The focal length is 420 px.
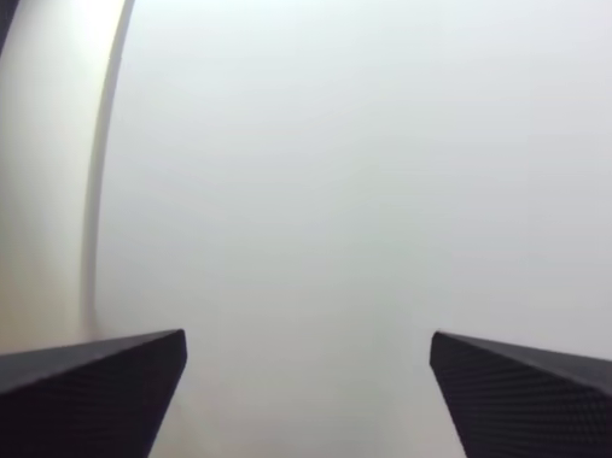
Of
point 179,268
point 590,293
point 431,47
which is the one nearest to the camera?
point 590,293

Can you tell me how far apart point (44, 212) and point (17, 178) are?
15.7 centimetres

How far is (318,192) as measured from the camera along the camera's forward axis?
1.998 feet

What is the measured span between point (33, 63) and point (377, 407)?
109.9 centimetres

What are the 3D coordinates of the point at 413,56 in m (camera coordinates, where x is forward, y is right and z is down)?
(0.575, 0.161, -0.261)

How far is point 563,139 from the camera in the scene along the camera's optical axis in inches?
19.68

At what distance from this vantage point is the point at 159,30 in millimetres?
728

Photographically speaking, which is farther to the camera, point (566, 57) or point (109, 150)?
point (109, 150)

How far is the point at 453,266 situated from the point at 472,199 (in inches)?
3.81

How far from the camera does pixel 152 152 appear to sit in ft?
2.317

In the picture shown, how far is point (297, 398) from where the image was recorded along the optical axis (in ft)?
1.968

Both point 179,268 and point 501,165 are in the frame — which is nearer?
point 501,165

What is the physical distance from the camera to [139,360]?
0.080 meters

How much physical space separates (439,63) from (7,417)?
0.634 metres

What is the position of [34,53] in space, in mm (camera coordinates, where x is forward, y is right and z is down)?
(845, -706, -461)

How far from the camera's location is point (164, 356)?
9.2 cm

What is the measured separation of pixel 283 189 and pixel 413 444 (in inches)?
17.05

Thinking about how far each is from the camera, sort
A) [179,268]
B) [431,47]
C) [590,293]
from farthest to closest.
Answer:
[179,268], [431,47], [590,293]

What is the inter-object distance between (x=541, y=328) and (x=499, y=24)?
45.5 centimetres

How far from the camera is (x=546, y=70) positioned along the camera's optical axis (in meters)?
0.510

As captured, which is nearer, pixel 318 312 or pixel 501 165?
pixel 501 165

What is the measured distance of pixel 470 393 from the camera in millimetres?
85

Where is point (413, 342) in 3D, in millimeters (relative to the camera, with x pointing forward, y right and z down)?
(554, 150, 159)
